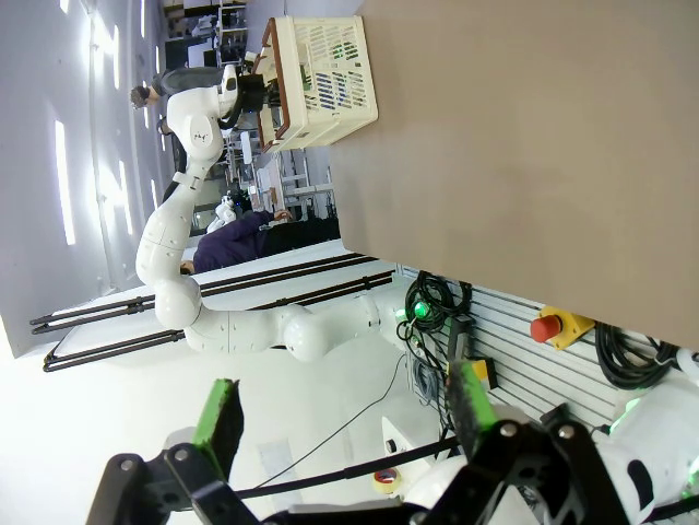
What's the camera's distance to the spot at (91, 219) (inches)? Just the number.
135.5
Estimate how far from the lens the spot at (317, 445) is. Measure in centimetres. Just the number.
201.8
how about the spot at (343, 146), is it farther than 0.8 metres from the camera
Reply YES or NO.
YES.
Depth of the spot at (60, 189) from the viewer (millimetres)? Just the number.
2820
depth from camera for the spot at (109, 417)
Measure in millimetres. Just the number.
1573
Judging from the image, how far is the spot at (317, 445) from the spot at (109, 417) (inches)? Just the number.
43.8
